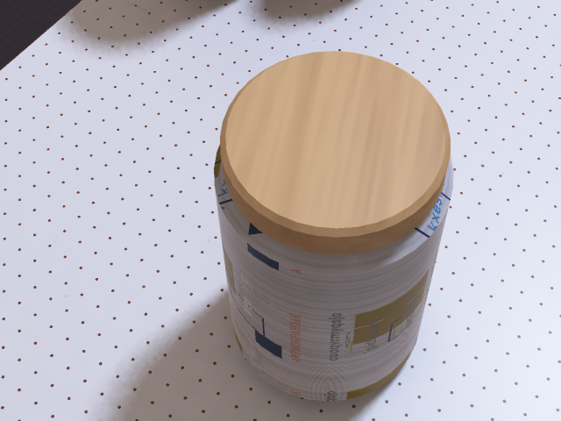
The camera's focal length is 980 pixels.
- How broad is the jar at [331, 219]? Measure in millimeters.
- 76 mm
- the depth at the jar at [331, 219]? Measure in millimeters.
- 305 mm
